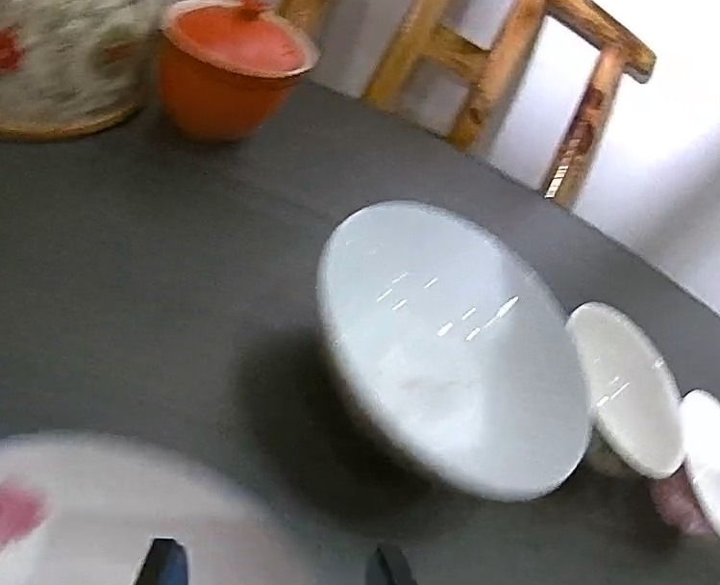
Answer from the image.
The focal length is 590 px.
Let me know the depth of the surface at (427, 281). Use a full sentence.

Measured from the camera, the surface at (427, 281) is 302 millimeters away.

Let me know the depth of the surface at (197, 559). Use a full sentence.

Measured from the camera, the surface at (197, 559) is 171 millimeters away.

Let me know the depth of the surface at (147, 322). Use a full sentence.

Measured from the camera, the surface at (147, 322) is 253 millimeters away.

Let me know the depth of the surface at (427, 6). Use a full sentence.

Measured from the camera, the surface at (427, 6) is 535 millimeters away.

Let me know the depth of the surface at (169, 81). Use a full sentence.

Measured from the camera, the surface at (169, 81) is 308 millimeters away.

